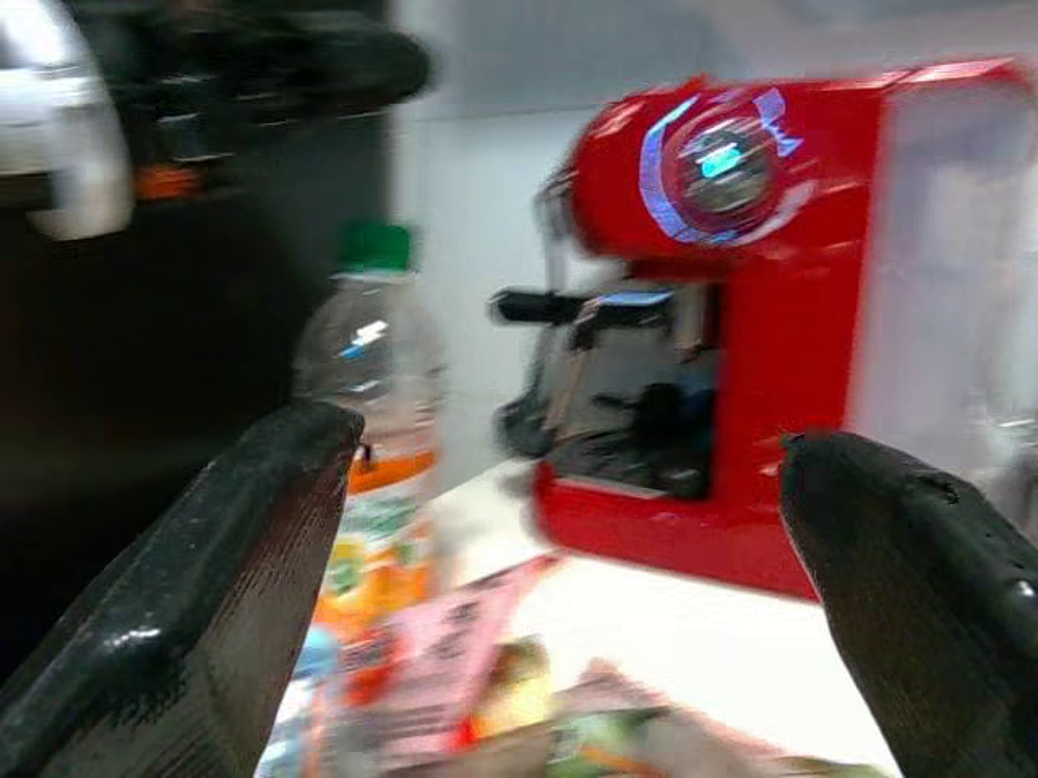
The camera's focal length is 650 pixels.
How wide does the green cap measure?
~1.7 centimeters

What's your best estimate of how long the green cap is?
~2.6 centimeters

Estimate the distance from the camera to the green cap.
~24.5 centimeters

